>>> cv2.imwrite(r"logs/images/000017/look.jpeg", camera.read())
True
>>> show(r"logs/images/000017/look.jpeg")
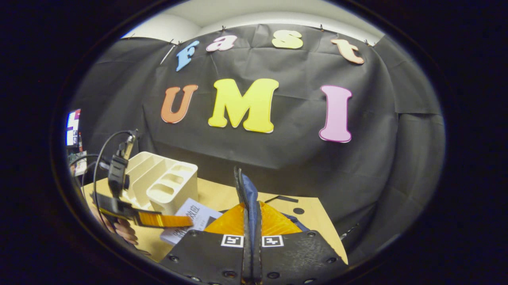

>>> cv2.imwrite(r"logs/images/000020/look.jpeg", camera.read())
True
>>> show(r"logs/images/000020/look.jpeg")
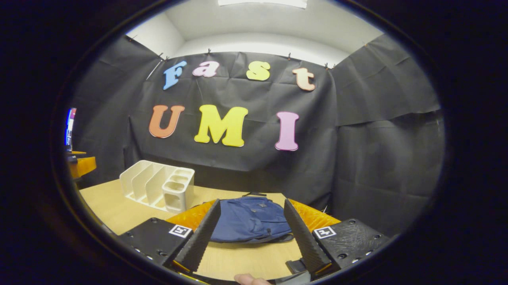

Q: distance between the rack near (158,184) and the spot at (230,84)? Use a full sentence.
A straight line from the rack near (158,184) to the spot at (230,84) would be 0.892 metres long.

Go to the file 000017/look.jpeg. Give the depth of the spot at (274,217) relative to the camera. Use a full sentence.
From the lens, the spot at (274,217) is about 0.103 metres away.

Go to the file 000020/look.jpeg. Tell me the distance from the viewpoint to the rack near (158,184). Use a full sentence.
Measured from the camera, the rack near (158,184) is 0.506 metres away.

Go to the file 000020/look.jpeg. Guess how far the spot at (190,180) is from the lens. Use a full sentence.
Judging by eye, the spot at (190,180) is 0.541 metres from the camera.

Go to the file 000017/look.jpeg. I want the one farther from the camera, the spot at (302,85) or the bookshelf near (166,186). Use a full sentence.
When the spot at (302,85) and the bookshelf near (166,186) are compared by camera distance, the farther is the spot at (302,85).

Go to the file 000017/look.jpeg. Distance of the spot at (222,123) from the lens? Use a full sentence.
The camera sees the spot at (222,123) at a depth of 0.640 metres.

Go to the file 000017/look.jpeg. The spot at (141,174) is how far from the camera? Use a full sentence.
The scene depth at the spot at (141,174) is 0.396 metres.

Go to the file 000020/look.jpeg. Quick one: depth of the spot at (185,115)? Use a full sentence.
The camera sees the spot at (185,115) at a depth of 0.820 metres.

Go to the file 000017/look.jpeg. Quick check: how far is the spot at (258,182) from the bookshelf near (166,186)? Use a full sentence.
In the real scene, the spot at (258,182) and the bookshelf near (166,186) are separated by 0.441 metres, point to point.

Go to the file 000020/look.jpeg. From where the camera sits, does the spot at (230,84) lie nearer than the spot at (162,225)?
nope

